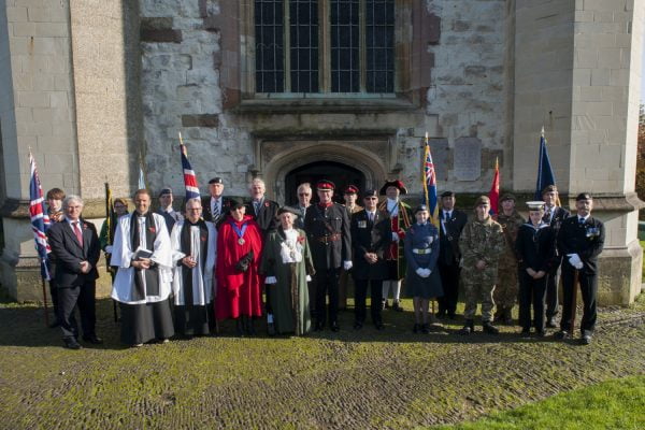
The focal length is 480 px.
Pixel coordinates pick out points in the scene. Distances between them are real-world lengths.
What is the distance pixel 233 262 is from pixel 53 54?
454 cm

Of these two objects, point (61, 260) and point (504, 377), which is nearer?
point (504, 377)

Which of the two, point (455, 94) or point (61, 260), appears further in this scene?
point (455, 94)

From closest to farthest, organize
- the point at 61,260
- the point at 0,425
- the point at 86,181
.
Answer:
the point at 0,425 → the point at 61,260 → the point at 86,181

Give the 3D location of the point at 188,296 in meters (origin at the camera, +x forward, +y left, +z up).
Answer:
(5.86, 1.62, -0.98)

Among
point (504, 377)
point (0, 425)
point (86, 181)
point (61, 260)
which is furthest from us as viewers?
point (86, 181)

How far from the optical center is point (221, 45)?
27.7 ft

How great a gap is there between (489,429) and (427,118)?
19.6 feet

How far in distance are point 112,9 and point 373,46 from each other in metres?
4.50

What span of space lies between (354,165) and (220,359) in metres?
4.88

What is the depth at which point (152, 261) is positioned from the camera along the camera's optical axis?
219 inches

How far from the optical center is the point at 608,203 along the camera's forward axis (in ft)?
24.5

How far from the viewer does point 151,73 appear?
331 inches

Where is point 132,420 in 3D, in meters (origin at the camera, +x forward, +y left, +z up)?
(3.91, 1.53, -1.66)

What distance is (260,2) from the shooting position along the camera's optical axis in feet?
28.8

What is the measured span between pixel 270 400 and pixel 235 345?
1.51 meters

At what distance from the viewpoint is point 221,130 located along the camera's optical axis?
8570 millimetres

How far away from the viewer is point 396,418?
388 cm

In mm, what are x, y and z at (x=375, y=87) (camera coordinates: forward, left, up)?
(9031, -993, 2378)

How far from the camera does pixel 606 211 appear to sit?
7.48 meters

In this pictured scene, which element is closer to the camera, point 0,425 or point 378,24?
point 0,425

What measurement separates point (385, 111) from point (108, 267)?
205 inches

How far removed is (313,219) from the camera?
6.20 m
